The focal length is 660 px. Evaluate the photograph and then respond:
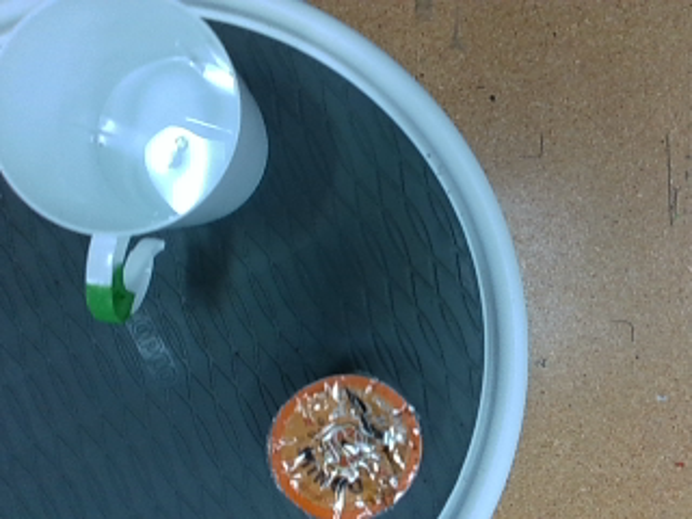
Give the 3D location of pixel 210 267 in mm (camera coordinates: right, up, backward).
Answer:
(-59, -3, -267)

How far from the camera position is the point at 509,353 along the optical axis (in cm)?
25.6

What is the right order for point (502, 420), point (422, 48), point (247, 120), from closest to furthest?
1. point (247, 120)
2. point (502, 420)
3. point (422, 48)

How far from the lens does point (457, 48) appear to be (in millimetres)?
437

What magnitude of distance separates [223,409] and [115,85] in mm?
131

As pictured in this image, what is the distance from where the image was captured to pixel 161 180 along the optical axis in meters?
0.260

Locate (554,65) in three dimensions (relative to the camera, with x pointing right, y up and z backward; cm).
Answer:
(13.0, 12.7, -43.8)

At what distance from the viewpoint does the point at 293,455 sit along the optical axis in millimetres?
223

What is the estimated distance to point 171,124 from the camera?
0.260 metres

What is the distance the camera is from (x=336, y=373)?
0.267 metres

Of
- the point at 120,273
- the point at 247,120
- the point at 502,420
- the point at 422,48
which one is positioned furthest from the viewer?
the point at 422,48

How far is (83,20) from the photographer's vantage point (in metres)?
0.199

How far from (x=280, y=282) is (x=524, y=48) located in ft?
0.872

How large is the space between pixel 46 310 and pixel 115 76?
0.321ft

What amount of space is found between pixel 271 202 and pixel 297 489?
0.363 ft

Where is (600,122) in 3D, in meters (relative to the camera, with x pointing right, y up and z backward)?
(0.160, 0.090, -0.438)

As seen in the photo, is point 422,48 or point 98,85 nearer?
point 98,85

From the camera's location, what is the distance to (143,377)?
267 millimetres

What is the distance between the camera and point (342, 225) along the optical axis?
26.7 cm

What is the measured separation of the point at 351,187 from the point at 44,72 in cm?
11.6

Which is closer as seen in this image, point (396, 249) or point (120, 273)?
point (120, 273)

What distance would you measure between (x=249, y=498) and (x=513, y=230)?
0.252 metres

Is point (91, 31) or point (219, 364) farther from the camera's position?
point (219, 364)
